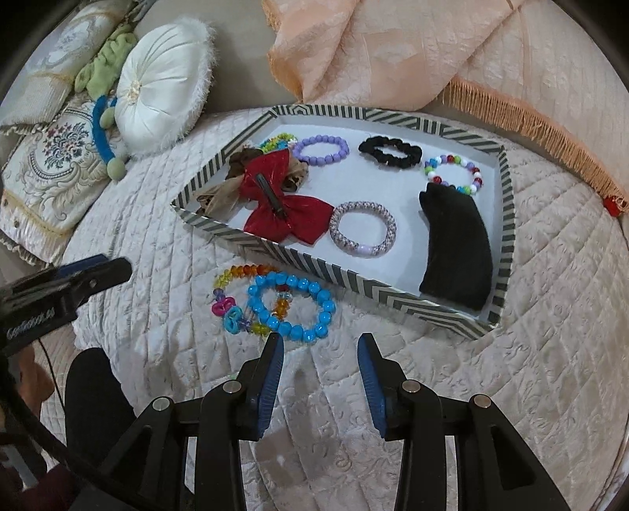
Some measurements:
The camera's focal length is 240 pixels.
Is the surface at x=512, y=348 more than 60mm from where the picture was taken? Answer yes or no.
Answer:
Yes.
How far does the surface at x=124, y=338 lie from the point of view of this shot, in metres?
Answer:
0.205m, roughly.
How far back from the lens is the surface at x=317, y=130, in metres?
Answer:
It's roughly 0.299m from the lens.
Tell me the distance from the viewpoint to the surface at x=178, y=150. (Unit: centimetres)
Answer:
Roughly 39.9cm from the viewpoint.
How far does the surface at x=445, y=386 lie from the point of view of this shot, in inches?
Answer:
Roughly 5.4in.
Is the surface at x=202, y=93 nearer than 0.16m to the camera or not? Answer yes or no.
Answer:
No.
